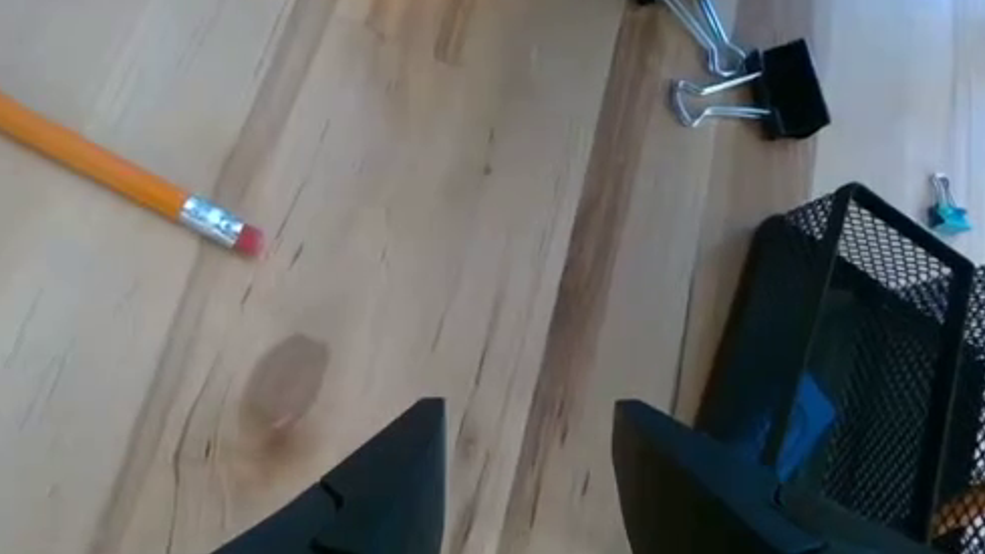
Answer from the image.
Measure the sideways offset of the small blue clip seen at x=949, y=202 from the jaws.
A. 7.0 inches right
B. 7.0 inches left
A
What forward advance puts the fingertips level with the small blue clip seen at x=949, y=202?
A. 3.8 inches
B. 10.9 inches
C. 6.4 inches
D. 2.2 inches
C
